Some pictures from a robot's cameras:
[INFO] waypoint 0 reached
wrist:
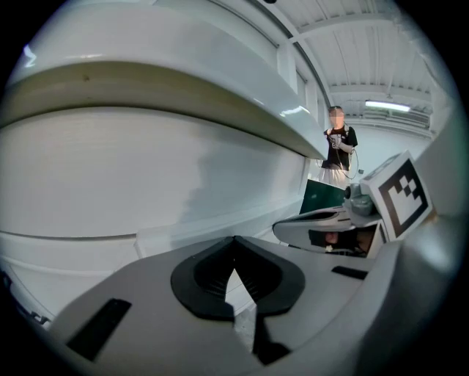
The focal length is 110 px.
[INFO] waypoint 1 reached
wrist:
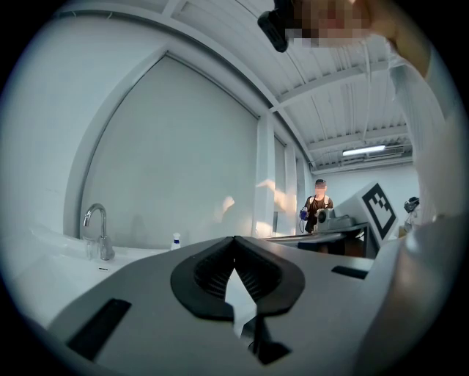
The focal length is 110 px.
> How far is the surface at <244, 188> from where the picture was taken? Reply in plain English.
Roughly 49.4in.
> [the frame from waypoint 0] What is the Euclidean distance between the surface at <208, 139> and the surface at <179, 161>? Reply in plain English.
Close to 1.3in.
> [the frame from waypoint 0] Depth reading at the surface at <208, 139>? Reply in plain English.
Close to 3.9in.
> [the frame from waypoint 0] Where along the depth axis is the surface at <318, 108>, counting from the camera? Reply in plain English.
Looks like 79.9in.
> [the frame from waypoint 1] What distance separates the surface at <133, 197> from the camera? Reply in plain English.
Approximately 21.6in.
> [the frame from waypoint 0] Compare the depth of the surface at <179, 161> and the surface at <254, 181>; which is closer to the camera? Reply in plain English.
The surface at <179, 161>.
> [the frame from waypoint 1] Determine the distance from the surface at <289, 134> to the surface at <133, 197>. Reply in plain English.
Around 108.2in.
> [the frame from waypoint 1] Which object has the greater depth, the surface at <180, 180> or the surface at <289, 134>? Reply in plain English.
Looks like the surface at <289, 134>.
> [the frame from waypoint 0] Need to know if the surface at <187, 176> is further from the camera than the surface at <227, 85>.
yes
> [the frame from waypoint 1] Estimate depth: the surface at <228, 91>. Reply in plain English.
It's 47.8in away.
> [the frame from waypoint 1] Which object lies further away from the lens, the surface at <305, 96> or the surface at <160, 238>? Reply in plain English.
The surface at <305, 96> sits farther back.
